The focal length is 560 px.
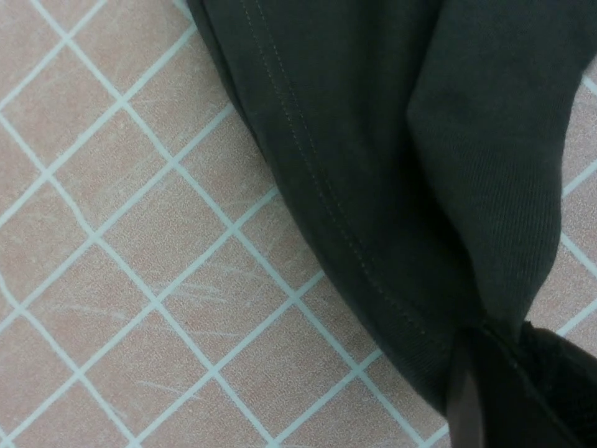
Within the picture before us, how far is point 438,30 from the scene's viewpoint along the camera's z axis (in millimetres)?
224

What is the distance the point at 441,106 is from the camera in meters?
0.22

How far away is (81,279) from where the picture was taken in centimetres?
25.2

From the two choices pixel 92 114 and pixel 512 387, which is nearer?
pixel 512 387

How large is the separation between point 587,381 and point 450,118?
13.9cm

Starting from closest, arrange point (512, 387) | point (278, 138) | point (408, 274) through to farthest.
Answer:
point (512, 387)
point (408, 274)
point (278, 138)

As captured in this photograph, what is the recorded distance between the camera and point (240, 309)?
24.0 centimetres

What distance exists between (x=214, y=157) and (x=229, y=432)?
118 mm

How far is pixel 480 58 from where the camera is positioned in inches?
8.69

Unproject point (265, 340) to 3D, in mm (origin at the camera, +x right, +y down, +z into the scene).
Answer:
(-14, 50, 238)

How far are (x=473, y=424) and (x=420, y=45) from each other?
0.558 ft

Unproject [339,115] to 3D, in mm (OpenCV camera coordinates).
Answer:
(17, -45, 233)

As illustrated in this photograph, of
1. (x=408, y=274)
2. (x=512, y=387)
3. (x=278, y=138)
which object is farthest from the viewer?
(x=278, y=138)

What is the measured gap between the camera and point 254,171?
9.50 inches

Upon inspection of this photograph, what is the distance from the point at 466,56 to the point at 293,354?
0.14m

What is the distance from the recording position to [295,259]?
0.24m

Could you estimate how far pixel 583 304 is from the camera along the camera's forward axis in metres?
0.22

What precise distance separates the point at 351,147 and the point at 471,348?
13.6cm

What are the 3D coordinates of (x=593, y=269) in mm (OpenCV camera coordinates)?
(114, 17, 219)

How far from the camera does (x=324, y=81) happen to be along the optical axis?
0.23 m

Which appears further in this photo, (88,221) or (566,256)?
(88,221)

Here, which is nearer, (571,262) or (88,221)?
(571,262)

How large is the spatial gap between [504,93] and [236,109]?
0.359 feet
